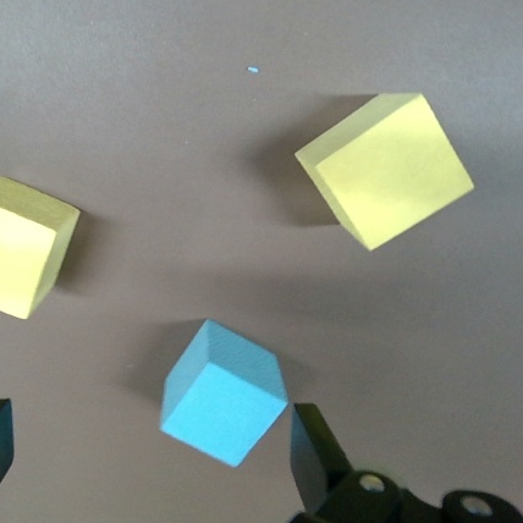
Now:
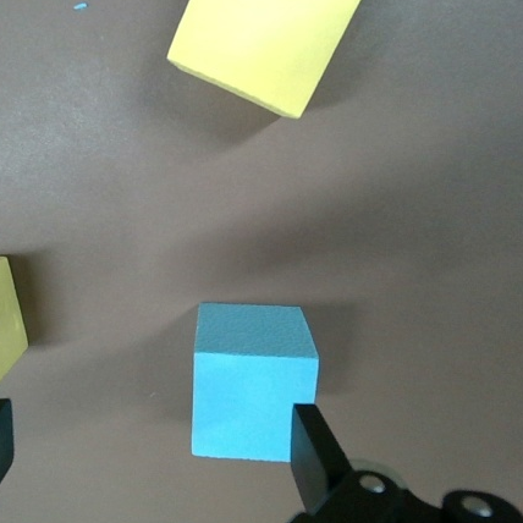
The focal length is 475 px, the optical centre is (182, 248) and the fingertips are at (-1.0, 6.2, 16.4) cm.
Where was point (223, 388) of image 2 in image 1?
[211, 392]
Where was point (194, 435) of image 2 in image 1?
[170, 417]
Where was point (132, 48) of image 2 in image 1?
[269, 120]
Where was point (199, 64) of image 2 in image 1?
[334, 186]
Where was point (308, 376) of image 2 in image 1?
[274, 413]
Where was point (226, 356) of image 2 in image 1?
[223, 371]
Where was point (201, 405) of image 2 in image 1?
[188, 399]
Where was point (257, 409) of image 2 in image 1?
[230, 419]
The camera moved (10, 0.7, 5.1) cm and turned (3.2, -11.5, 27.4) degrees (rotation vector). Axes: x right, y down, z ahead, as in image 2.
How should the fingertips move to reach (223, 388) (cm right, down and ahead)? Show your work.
In image 1: (211, 392)
Lens distortion: small
Corrected for the turn = (211, 392) rotated by (-3.2, 11.5, -27.4) degrees = (382, 373)
Shift in x = 382 - 223 = 159 px
Pixels from centre = 382 - 182 = 200 px
Depth = (focal length * move right - pixels from centre * move ahead) / shift = (475 * 10 - 200 * 5.1) / 159 = (4750 - 1020) / 159 = 3730 / 159 = 23.5 cm
Right of the camera = (x - centre x) * depth / focal length = (223 - 182) * 23.5 / 475 = 2.0 cm
Down from the camera = (y - centre y) * depth / focal length = (388 - 248) * 23.5 / 475 = 6.9 cm
From the fingertips = (right, down, depth) - fingertips = (2.0, 6.9, 23.5) - (-1.0, 6.2, 16.4) = (3.0, 0.7, 7.1) cm
Is that point where the fingertips would close? no
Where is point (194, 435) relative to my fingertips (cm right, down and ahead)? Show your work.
In image 1: (170, 417)
Lens distortion: small
Corrected for the turn = (170, 417) rotated by (-3.2, 11.5, -27.4) degrees = (354, 415)
Shift in x = 354 - 194 = 160 px
Pixels from centre = 354 - 182 = 172 px
Depth = (focal length * move right - pixels from centre * move ahead) / shift = (475 * 10 - 172 * 5.1) / 160 = (4750 - 877.2) / 160 = 3872.8 / 160 = 24.2 cm
Right of the camera = (x - centre x) * depth / focal length = (194 - 182) * 24.2 / 475 = 0.6 cm
Down from the camera = (y - centre y) * depth / focal length = (435 - 248) * 24.2 / 475 = 9.5 cm
From the fingertips = (right, down, depth) - fingertips = (0.6, 9.5, 24.2) - (-1.0, 6.2, 16.4) = (1.6, 3.3, 7.8) cm
Is that point where the fingertips would close? no
